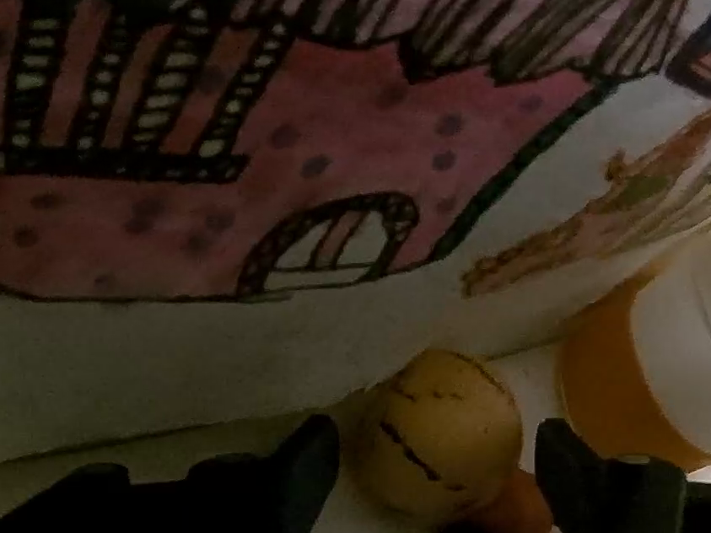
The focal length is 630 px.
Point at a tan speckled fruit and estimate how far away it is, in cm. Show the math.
Position in the image: (438, 440)
Endpoints: (394, 509), (487, 370)
Size in pixels = √((487 - 394)² + (509 - 370)²) = 167 px
Physical size ≈ 4.4 cm
Distance from the camera = focal length × physical size / size in pixels = 630 × 4.4 / 167 = 16.6 cm
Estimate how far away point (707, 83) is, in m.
0.083
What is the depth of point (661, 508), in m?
0.090
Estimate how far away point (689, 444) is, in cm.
21.9
